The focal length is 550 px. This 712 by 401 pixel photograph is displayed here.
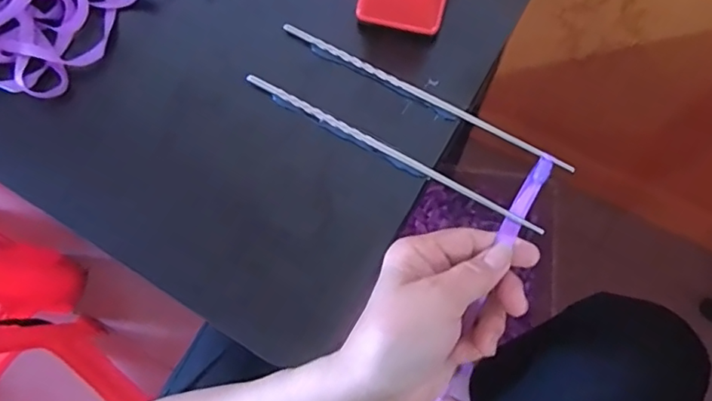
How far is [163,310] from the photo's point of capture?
3.701ft

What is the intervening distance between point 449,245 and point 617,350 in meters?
0.357

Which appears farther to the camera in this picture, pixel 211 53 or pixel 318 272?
pixel 211 53

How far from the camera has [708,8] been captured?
603mm

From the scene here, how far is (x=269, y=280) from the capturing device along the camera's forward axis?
13.62 inches

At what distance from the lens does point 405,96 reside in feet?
1.243

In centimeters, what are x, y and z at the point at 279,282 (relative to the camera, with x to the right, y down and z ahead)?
(-4.9, 5.1, 34.6)

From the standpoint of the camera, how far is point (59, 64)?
39.4 cm

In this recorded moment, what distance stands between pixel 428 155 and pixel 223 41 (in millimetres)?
173

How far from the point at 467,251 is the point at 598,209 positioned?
907 millimetres

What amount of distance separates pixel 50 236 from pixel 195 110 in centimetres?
105.1

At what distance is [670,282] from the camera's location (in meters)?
1.111

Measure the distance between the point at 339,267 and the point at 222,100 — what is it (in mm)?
150

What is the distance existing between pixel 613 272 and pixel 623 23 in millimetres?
621

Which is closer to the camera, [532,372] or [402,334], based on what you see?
[402,334]

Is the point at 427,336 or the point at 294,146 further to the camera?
the point at 294,146

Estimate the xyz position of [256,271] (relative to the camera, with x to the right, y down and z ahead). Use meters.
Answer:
(-0.064, 0.044, 0.348)

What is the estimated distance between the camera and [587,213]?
1146mm

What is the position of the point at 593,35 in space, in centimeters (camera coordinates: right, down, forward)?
(31.9, -22.4, 73.1)

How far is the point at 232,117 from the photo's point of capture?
38.4 cm

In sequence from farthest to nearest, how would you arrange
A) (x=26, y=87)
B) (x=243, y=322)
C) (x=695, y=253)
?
(x=695, y=253)
(x=26, y=87)
(x=243, y=322)

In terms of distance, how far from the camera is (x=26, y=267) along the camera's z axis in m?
1.081

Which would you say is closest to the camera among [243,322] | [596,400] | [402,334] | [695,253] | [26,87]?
[402,334]
